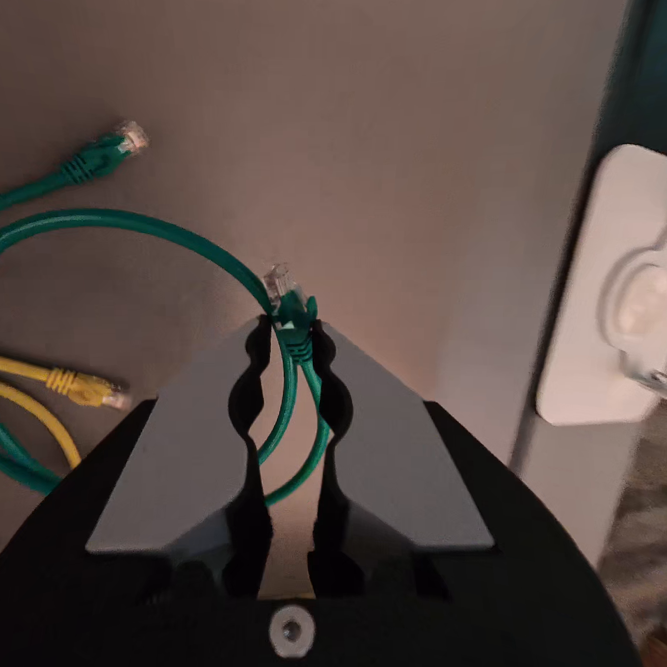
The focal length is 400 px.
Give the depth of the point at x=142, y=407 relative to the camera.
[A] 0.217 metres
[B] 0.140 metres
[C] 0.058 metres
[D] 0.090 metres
[D] 0.090 metres
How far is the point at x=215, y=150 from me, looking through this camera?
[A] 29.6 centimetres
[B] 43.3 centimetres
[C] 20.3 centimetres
[C] 20.3 centimetres
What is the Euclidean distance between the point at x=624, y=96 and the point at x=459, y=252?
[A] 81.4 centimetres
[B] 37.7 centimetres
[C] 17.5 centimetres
[C] 17.5 centimetres
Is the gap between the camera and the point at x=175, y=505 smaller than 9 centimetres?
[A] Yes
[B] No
[A] Yes
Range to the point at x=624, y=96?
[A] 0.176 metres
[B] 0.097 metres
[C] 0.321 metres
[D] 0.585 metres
[C] 0.321 metres
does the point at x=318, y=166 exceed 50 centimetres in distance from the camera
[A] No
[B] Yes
[A] No
